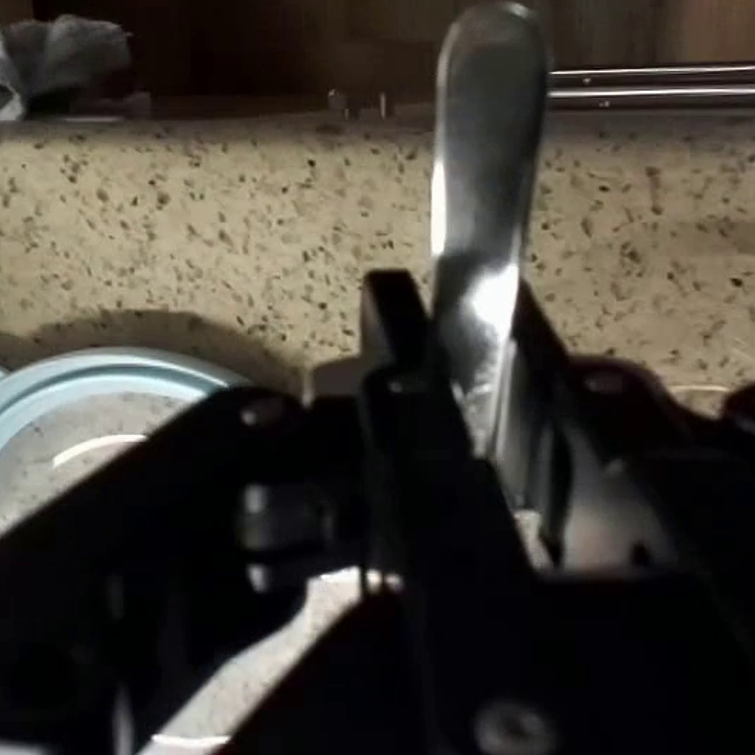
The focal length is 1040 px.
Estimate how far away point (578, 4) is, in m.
1.119
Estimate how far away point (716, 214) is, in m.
0.302
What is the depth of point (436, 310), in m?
0.144
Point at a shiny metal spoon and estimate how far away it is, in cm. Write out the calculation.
Location: (495, 55)
Edge pixels: (432, 223), (526, 228)
Size in the image = sqrt((526 - 432)**2 + (228 - 223)**2) = 94 px
Physical size ~ 1.2 cm
Depth = focal length * physical size / size in the image = 1040 * 1.2 / 94 = 13.3 cm
